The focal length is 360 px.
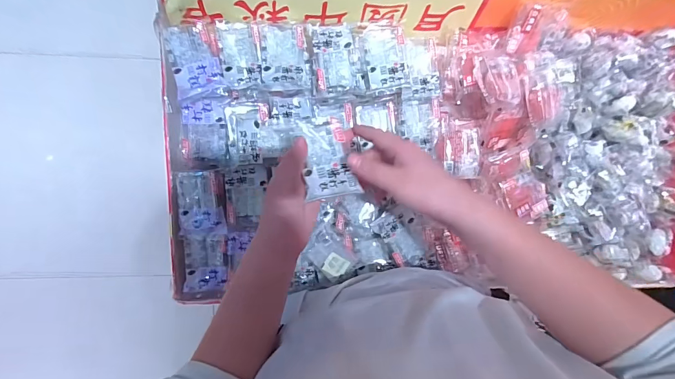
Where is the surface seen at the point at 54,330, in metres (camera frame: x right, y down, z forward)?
(-1.237, 0.615, 1.578)

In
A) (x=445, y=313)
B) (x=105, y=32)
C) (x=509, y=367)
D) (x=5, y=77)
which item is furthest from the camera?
(x=105, y=32)

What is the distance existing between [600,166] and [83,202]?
194.5 cm

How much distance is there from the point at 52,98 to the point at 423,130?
1.683 meters

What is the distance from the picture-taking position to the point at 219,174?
0.534 meters

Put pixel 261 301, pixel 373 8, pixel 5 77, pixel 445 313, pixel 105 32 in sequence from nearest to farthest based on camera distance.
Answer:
1. pixel 445 313
2. pixel 261 301
3. pixel 373 8
4. pixel 5 77
5. pixel 105 32

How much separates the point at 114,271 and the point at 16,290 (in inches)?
15.35

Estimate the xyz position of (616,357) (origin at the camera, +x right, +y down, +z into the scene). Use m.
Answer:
(0.235, 0.142, 0.310)

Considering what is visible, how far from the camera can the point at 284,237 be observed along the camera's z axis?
40.2cm

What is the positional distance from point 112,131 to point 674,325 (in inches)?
79.83

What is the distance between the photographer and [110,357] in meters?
1.723

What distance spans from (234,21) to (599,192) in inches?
25.49

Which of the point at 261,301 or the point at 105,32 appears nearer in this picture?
the point at 261,301

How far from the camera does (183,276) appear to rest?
546 millimetres

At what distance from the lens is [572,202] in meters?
0.624

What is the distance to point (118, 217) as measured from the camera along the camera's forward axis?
180.0 cm

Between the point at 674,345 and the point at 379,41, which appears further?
the point at 379,41

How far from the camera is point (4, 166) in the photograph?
1.391 metres

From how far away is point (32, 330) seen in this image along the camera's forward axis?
150.5 cm

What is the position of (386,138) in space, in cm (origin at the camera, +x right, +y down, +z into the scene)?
(5.5, -5.7, 41.0)

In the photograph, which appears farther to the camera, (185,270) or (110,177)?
(110,177)

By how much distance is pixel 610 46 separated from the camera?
0.589 m

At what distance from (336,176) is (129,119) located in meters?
1.745
